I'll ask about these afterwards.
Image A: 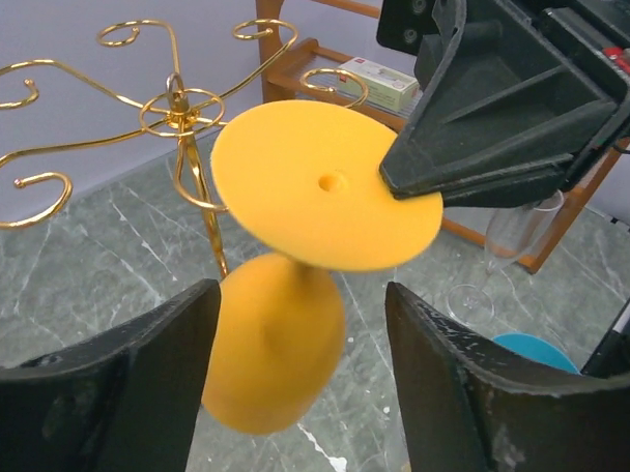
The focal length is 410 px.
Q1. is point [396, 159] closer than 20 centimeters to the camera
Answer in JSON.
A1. {"answer": true}

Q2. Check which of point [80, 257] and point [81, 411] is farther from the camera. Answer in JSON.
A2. {"answer": "point [80, 257]"}

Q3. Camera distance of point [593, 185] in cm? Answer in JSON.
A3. {"answer_cm": 45.5}

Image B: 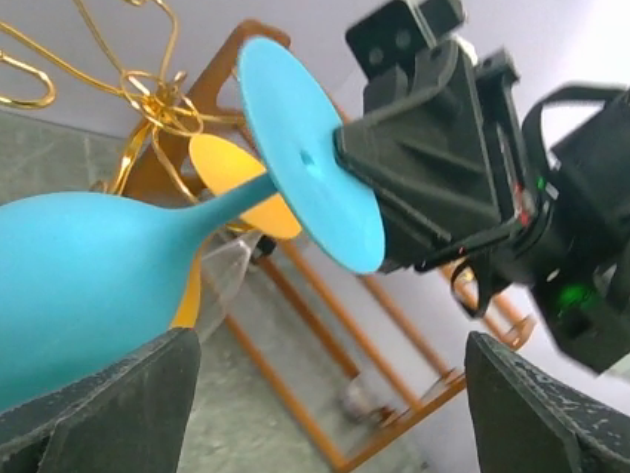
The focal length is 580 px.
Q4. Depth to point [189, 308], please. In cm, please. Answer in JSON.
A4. {"answer_cm": 35.0}

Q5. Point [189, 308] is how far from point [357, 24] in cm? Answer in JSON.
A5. {"answer_cm": 18.8}

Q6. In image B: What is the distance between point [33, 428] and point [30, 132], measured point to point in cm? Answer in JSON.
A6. {"answer_cm": 80.2}

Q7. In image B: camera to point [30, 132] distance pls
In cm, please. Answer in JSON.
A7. {"answer_cm": 79.6}

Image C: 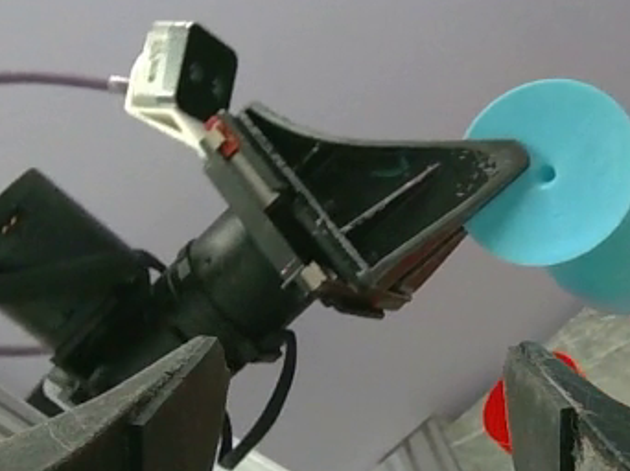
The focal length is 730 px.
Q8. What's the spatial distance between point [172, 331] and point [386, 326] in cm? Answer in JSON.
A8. {"answer_cm": 51.2}

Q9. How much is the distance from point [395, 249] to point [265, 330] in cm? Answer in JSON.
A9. {"answer_cm": 7.3}

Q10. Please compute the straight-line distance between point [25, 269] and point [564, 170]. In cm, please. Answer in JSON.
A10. {"answer_cm": 21.6}

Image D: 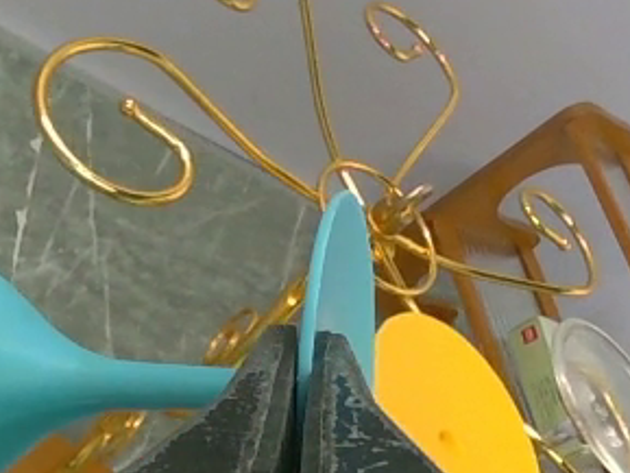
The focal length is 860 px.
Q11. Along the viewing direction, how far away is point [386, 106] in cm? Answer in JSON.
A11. {"answer_cm": 79.8}

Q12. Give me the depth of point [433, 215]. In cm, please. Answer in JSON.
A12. {"answer_cm": 69.5}

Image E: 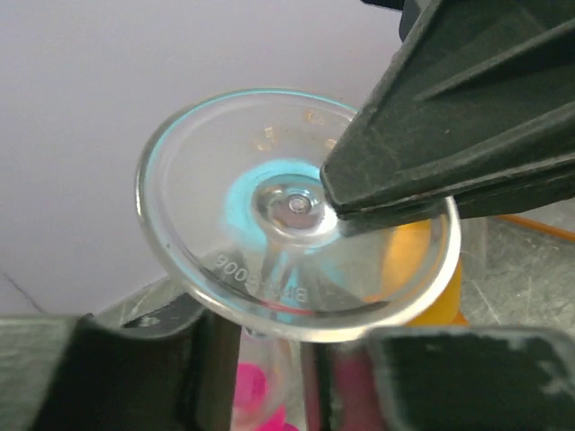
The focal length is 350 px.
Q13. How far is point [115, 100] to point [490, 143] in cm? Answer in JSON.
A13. {"answer_cm": 65.4}

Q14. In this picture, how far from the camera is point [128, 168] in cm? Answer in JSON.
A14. {"answer_cm": 66.7}

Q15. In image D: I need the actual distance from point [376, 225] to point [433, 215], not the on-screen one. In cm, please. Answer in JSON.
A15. {"answer_cm": 40.1}

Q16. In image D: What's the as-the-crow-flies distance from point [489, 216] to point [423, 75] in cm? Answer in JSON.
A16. {"answer_cm": 15.0}

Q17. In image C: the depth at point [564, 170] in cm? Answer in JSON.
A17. {"answer_cm": 27.3}

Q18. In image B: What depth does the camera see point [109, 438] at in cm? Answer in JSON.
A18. {"answer_cm": 10.2}

